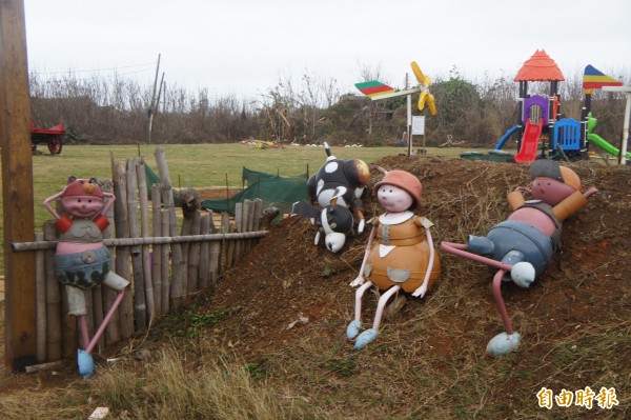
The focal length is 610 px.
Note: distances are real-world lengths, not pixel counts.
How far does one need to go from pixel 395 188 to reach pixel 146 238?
85.8 inches

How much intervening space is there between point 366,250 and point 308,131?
1164 inches

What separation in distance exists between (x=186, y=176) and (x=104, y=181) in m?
10.8

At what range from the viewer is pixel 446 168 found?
6.04 metres

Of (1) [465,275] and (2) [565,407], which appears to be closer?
(2) [565,407]

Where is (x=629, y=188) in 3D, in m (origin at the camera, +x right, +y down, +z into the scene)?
(2.50, -0.17, 4.85)

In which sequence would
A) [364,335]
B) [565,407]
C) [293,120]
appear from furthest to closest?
[293,120], [364,335], [565,407]

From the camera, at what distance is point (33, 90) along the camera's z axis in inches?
1425

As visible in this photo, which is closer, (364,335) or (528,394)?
(528,394)

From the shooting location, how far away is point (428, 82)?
7.89m

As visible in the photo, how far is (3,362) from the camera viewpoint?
4871 mm

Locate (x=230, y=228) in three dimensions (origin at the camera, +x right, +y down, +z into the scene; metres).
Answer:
(-0.86, 0.19, 6.18)

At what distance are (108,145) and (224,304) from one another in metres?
26.5

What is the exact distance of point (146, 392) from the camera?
380cm

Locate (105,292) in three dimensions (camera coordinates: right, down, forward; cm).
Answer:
(-172, 67, 501)

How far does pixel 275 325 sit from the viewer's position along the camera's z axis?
487 cm

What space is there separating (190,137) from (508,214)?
30374mm

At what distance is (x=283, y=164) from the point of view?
1942 centimetres

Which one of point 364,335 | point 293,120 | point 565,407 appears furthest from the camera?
point 293,120

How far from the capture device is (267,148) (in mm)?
27641

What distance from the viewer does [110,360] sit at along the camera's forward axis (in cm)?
473

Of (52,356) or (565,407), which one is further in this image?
(52,356)

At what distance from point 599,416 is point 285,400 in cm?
169
